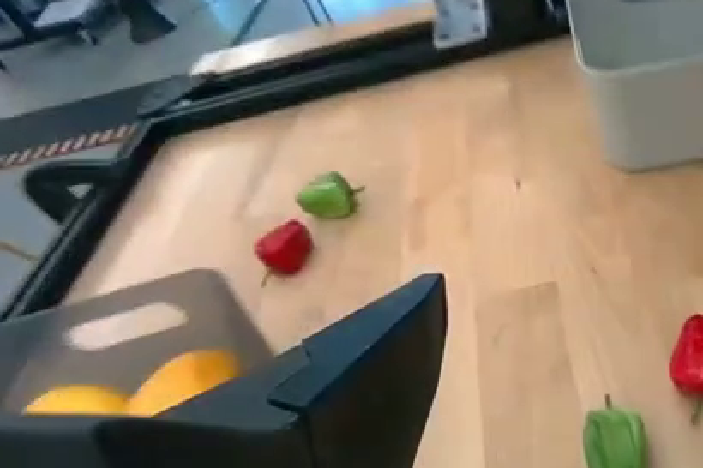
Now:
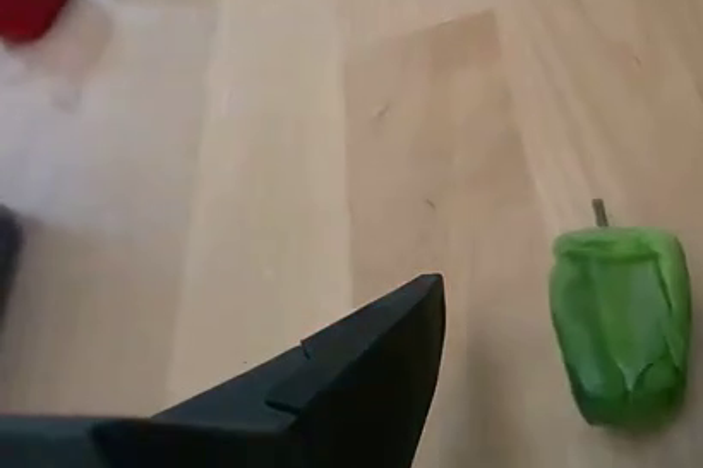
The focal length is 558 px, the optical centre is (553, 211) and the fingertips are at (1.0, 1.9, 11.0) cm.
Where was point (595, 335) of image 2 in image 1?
[602, 458]
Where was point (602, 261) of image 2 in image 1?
[606, 425]
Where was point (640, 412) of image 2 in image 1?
out of view
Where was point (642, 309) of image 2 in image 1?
[623, 448]
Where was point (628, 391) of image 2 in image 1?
out of view
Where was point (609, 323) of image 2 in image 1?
[608, 453]
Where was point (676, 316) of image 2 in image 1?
[638, 452]
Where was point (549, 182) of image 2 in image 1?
[583, 382]
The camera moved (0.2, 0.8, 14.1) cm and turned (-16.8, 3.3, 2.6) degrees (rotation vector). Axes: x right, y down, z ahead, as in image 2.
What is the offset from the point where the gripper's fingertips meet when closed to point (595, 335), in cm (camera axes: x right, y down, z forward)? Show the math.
In image 1: (602, 458)
Lens distortion: too large to triangulate
Estimated depth ~ 9.4 cm
Right of the camera = (x - centre x) * depth / focal length = (595 - 553) * 9.4 / 558 = 0.7 cm
Down from the camera = (y - centre y) * depth / focal length = (335 - 211) * 9.4 / 558 = 2.1 cm
Offset = (right, down, depth) - fingertips = (0.7, 2.1, 9.4) - (1.0, 1.9, 11.0) = (-0.3, 0.2, -1.6) cm
Is that point where the fingertips would close? yes
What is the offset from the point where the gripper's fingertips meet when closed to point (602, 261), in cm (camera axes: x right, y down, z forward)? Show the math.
In image 1: (606, 425)
Lens distortion: small, but the shift is too small to rely on once the turn is undone
Estimated depth ~ 10.0 cm
Right of the camera = (x - centre x) * depth / focal length = (602 - 553) * 10.0 / 558 = 0.9 cm
Down from the camera = (y - centre y) * depth / focal length = (261 - 211) * 10.0 / 558 = 0.9 cm
Offset = (right, down, depth) - fingertips = (0.9, 0.9, 10.0) - (1.0, 1.9, 11.0) = (-0.1, -1.0, -1.0) cm
Is that point where the fingertips would close? maybe
